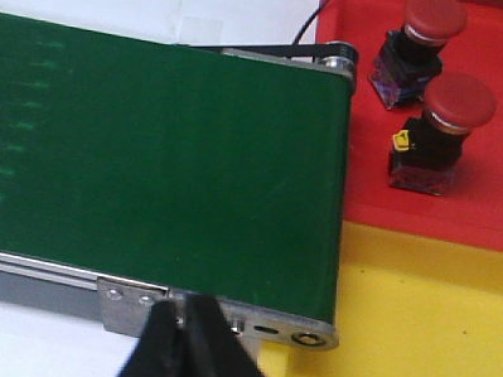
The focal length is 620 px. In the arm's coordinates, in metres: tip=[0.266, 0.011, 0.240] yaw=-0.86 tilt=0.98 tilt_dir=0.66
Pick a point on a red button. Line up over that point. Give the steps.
Red button: pixel (464, 104)
Spot straight below the gripper: below the picture
Gap right in the picture ≈ 0.160 m
Gap up in the picture ≈ 0.186 m
Picture right, in the arm's axes = (cos(yaw), sin(yaw)) = (cos(-0.86), sin(-0.86)) = (0.652, -0.758)
Picture up, in the arm's axes = (-sin(yaw), cos(yaw)) = (0.758, 0.652)
Move = gap right × picture right + gap up × picture up = 0.160 × (0.652, -0.758) + 0.186 × (0.758, 0.652) = (0.245, 0.000) m
Goal = tip + move = (0.266, 0.011) + (0.245, 0.000) = (0.511, 0.011) m
Distance to move = √(0.245² + 0.000²) = 0.245 m
Lined up to begin with (within 0.02 m)? 0.245 ≥ 0.02, so no
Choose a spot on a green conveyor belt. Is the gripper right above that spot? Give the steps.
Green conveyor belt: pixel (109, 154)
Spot straight below the gripper: below the picture
Gap right in the picture ≈ -0.032 m
Gap up in the picture ≈ 0.156 m
Picture right, in the arm's axes = (cos(yaw), sin(yaw)) = (cos(-0.86), sin(-0.86)) = (0.652, -0.758)
Picture up, in the arm's axes = (-sin(yaw), cos(yaw)) = (0.758, 0.652)
Move = gap right × picture right + gap up × picture up = -0.032 × (0.652, -0.758) + 0.156 × (0.758, 0.652) = (0.097, 0.126) m
Goal = tip + move = (0.266, 0.011) + (0.097, 0.126) = (0.363, 0.137) m
Distance to move = √(0.097² + 0.126²) = 0.159 m
Lined up (within 0.02 m)? 0.159 ≥ 0.02, so no
